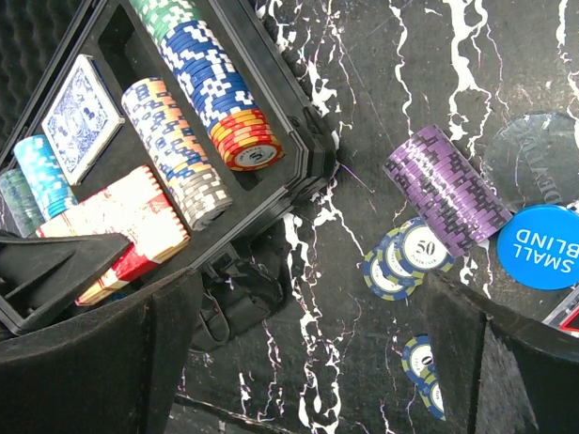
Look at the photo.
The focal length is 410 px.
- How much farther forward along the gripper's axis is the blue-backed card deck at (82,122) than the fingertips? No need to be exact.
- roughly 0.20m
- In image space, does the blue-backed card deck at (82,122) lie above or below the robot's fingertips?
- above
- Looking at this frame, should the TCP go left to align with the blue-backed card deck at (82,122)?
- yes
